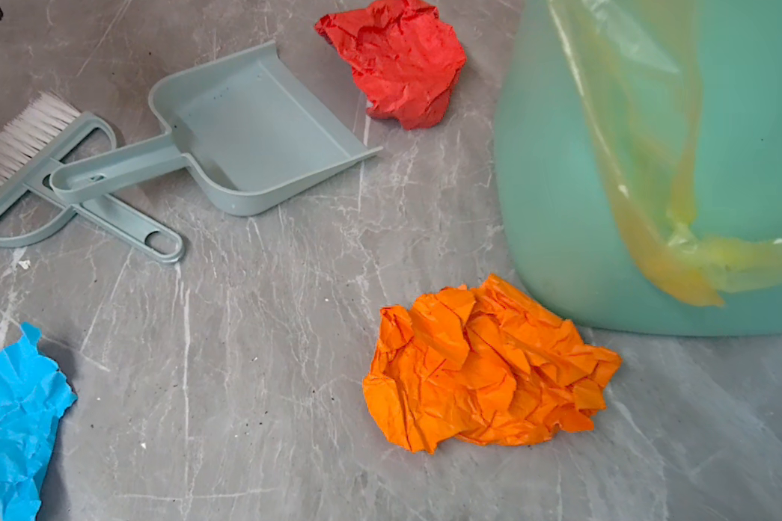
Edge to edge, how wide is the orange scrap @ (x=488, y=372)? Answer: 3.3 inches
Tell me the distance from the viewpoint to the dustpan @ (x=258, y=138). Answer: 13.7 inches
Estimate the physical length of the orange scrap @ (x=488, y=372) from the picture. Answer: 4.7 inches
